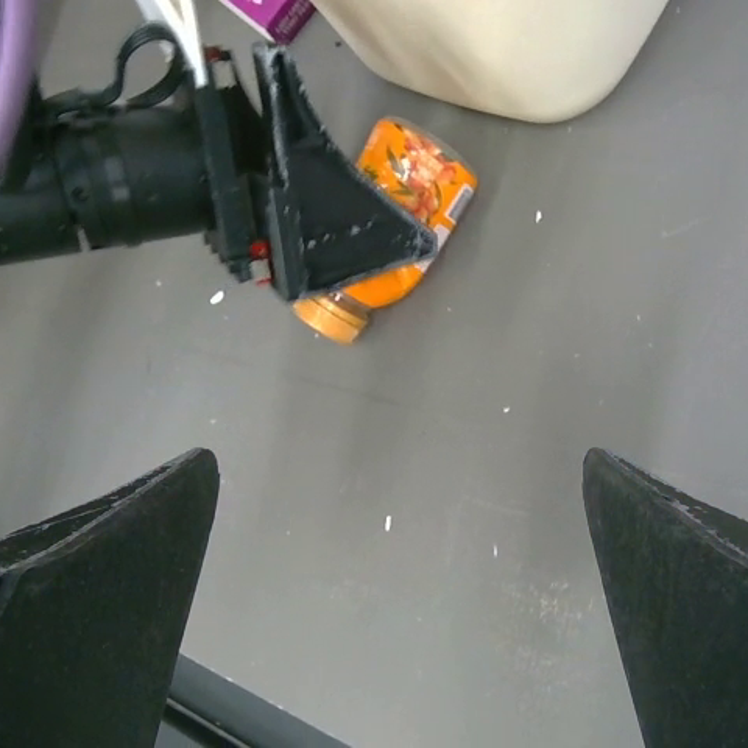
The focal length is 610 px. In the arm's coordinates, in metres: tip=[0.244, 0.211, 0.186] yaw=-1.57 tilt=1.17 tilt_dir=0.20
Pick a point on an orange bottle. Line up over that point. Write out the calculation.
Orange bottle: at (409, 164)
Going straight down, the gripper lands at: (549, 501)
Offset right in the picture ≈ -0.047 m
Offset up in the picture ≈ 0.160 m
Picture right, in the arm's axes = (cos(yaw), sin(yaw)) = (cos(-1.57), sin(-1.57)) = (0.001, -1.000)
Picture up, in the arm's axes = (-sin(yaw), cos(yaw)) = (1.000, 0.001)
Move = offset right · picture right + offset up · picture up = -0.047 · (0.001, -1.000) + 0.160 · (1.000, 0.001) = (0.160, 0.047) m
Goal = tip + move = (0.244, 0.211) + (0.160, 0.047) = (0.404, 0.258) m
Length of the move = √(0.160² + 0.047²) = 0.167 m
Already lined up (within 0.02 m)? 0.167 ≥ 0.02, so no
